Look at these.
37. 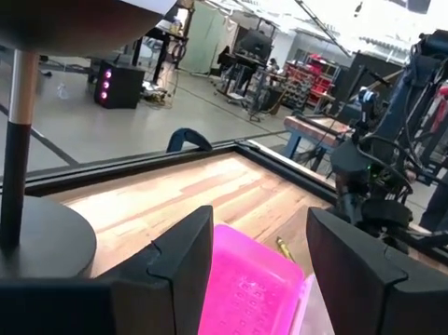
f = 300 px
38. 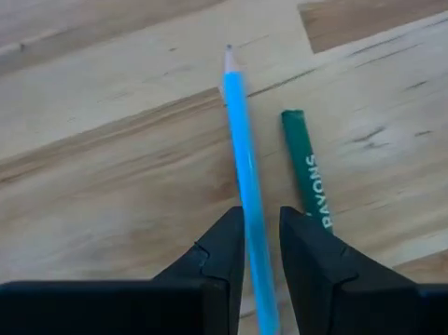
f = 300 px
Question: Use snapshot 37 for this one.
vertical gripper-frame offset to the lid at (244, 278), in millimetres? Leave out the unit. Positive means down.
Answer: 209

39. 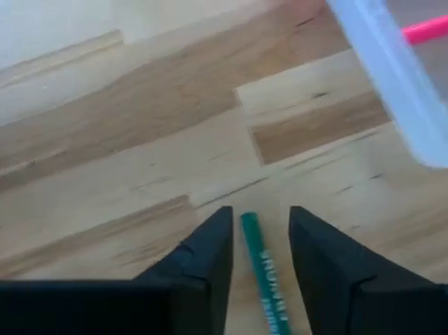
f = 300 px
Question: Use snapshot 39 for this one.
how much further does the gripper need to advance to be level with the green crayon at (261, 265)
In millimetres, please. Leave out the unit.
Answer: 27

